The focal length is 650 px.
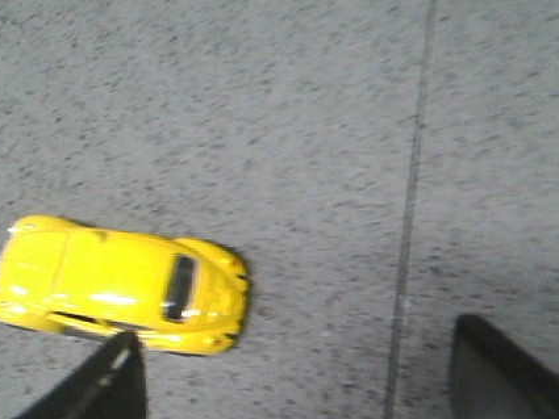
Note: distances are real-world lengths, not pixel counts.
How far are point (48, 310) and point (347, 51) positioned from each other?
0.595 ft

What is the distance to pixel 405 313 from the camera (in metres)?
0.271

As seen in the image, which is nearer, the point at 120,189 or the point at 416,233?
the point at 416,233

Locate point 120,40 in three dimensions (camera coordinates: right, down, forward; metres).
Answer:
(-0.082, -0.087, 0.334)

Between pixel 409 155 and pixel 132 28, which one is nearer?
pixel 409 155

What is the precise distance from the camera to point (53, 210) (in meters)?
0.305

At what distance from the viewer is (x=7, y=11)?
348mm

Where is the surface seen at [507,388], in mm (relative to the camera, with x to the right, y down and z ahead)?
(31, 24, 89)

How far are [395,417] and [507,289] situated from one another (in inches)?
2.76

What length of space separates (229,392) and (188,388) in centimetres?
1.7

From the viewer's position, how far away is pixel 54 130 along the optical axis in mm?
319

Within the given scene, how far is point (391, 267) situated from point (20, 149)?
18.6 centimetres

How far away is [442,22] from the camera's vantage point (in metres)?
0.318

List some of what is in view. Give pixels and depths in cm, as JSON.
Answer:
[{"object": "car", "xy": [119, 284], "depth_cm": 25.1}]

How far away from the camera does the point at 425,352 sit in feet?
0.870

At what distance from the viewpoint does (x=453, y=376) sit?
116 mm

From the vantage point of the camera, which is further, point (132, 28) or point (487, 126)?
point (132, 28)

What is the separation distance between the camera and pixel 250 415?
0.265 m
